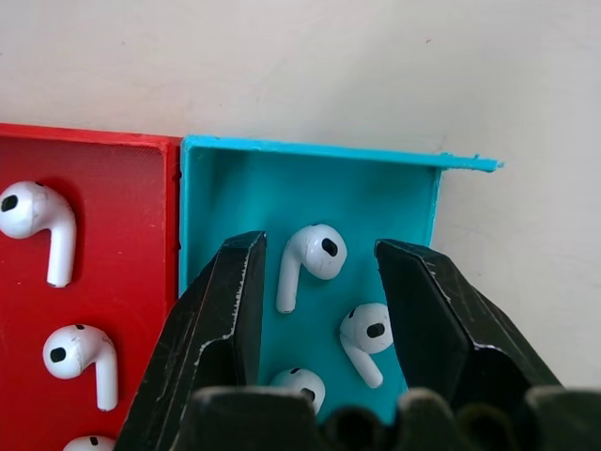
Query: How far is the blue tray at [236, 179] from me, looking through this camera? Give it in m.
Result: Roughly 0.110m from the viewpoint.
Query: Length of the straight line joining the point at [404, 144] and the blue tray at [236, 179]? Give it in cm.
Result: Best guess: 5.4cm.
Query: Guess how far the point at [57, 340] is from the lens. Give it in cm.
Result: 10.9cm.
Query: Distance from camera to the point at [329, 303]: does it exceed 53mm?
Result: yes
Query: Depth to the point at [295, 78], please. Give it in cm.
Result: About 11.1cm.
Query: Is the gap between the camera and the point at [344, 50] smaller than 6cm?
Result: no
